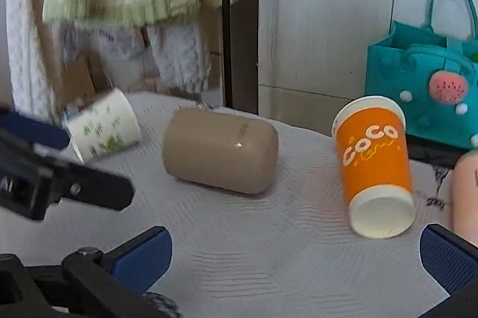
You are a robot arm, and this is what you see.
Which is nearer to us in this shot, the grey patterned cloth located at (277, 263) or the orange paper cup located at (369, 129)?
Closer: the grey patterned cloth

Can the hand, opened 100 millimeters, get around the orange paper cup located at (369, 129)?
yes

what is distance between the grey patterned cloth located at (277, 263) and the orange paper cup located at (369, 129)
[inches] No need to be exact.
Best guess: 6 inches.

